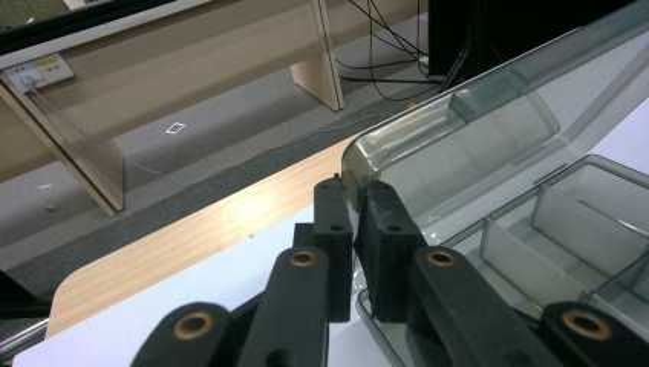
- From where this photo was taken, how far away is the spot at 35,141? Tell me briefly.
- Maybe 4.1 feet.
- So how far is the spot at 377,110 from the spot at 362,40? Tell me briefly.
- Straight line: 3.1 feet.
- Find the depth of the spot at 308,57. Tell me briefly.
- That's 5.2 feet.
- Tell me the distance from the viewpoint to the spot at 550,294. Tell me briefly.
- It's 0.6 feet away.
